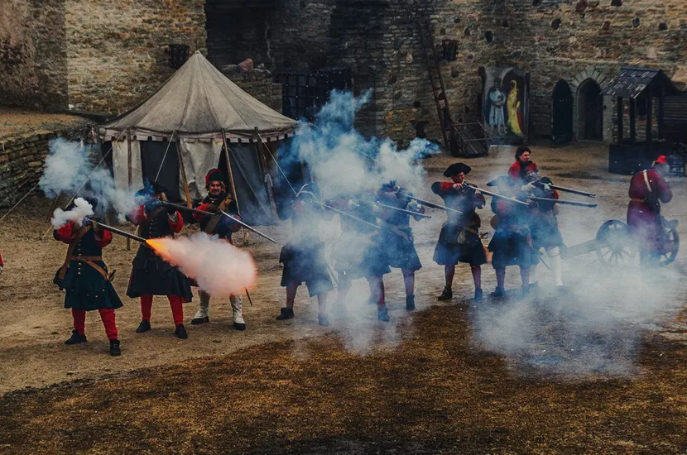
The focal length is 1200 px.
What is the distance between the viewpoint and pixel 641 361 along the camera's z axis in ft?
31.4

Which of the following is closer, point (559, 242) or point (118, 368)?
point (118, 368)

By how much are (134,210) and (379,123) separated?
1193 centimetres

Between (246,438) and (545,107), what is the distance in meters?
17.6

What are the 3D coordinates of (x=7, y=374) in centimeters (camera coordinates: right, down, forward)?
(-261, 114, 947)

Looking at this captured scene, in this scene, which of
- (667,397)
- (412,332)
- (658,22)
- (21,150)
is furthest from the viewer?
(658,22)

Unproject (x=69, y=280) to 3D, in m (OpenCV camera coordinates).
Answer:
(-2.30, 0.44, 10.14)

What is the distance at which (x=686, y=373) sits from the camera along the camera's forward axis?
9.18 metres

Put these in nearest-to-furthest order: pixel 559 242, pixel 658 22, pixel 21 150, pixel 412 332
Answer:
pixel 412 332 → pixel 559 242 → pixel 21 150 → pixel 658 22

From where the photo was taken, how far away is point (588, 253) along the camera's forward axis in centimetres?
1367

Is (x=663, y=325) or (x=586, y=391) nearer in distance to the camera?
(x=586, y=391)

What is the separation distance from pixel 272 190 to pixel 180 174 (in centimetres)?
131

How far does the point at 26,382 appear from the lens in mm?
9234

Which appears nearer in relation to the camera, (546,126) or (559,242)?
(559,242)

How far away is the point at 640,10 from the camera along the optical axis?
2264 centimetres

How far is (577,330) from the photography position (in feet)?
34.7

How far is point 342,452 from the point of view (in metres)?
7.68

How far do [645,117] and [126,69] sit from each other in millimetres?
9915

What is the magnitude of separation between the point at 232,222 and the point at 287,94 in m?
12.7

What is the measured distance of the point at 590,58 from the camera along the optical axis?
77.2 ft

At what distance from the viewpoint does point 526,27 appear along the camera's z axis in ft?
79.6

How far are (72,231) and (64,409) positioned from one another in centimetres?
207

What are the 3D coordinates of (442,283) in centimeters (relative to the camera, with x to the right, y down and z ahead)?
(106, 60, 1282)
